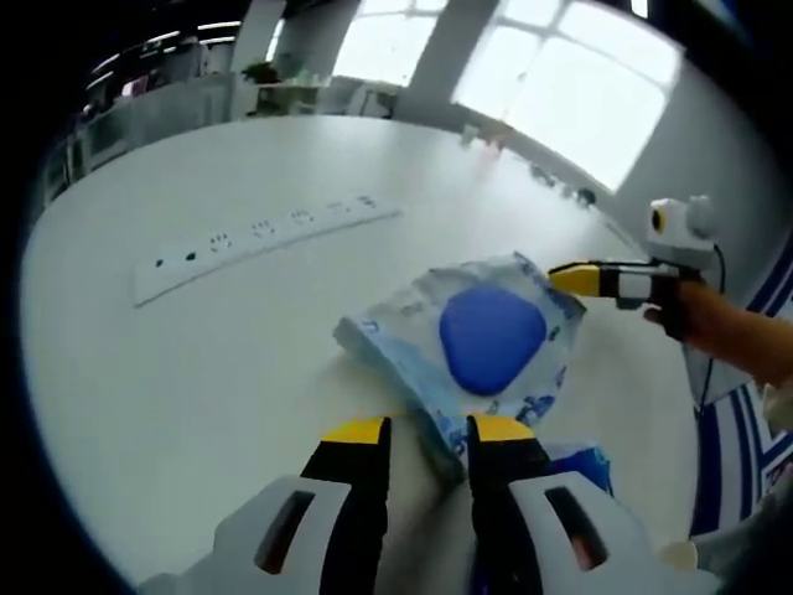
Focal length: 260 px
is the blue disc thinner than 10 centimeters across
Yep.

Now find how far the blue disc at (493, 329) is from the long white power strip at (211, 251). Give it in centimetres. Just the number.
23.4

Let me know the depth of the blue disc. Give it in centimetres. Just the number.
18.8

